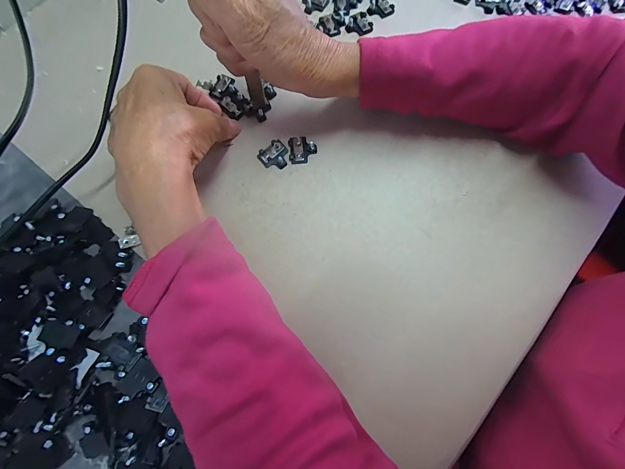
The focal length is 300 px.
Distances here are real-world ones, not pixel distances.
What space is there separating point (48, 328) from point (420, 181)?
12.22 inches

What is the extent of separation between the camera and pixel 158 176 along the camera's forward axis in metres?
0.166

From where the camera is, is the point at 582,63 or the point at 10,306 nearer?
the point at 582,63

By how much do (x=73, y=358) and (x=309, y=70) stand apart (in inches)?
10.40

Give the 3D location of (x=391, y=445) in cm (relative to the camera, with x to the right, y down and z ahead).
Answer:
(5.5, 14.6, 21.0)

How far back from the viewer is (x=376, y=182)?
0.262 metres

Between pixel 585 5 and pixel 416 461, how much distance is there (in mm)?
431

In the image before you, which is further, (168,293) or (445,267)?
(445,267)

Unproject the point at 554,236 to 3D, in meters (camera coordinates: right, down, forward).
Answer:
(0.192, 0.002, 0.240)

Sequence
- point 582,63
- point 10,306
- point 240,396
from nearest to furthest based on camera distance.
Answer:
point 240,396 → point 582,63 → point 10,306

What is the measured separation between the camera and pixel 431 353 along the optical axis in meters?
0.230

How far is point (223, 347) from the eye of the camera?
15.9 centimetres

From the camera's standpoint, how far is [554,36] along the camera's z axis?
0.663ft

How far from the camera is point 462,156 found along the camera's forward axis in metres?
0.264

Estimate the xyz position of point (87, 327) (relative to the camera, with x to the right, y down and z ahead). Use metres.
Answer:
(-0.171, 0.070, 0.230)

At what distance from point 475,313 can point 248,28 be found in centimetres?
25.2

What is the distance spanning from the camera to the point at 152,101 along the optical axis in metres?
0.185

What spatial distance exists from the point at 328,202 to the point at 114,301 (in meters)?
0.190

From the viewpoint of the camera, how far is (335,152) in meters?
0.269

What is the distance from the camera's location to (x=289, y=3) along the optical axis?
185 mm

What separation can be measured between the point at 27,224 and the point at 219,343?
208 mm

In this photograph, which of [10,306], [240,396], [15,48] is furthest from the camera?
[15,48]

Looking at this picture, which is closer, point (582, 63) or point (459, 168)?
point (582, 63)
